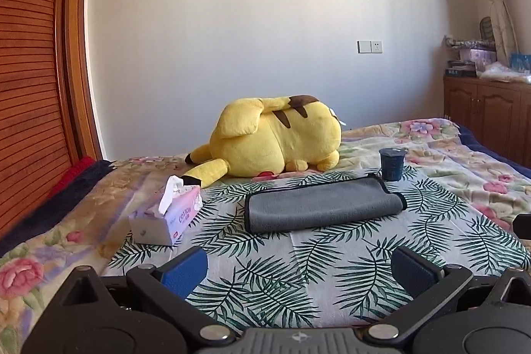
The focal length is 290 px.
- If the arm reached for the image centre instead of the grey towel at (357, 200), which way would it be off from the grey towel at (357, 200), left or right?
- Left
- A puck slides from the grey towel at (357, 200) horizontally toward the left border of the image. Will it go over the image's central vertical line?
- Yes
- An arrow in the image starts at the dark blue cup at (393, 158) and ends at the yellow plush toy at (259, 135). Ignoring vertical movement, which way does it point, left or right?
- Left
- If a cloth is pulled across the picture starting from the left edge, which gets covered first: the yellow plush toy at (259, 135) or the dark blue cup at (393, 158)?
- The yellow plush toy
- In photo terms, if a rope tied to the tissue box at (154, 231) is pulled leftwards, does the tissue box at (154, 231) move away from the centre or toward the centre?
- Away from the centre
